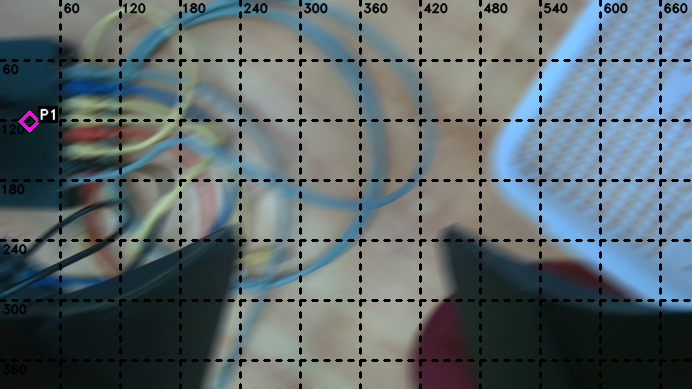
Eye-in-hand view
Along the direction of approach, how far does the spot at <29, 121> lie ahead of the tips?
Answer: Estimated 17 centimeters.
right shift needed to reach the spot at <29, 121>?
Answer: no
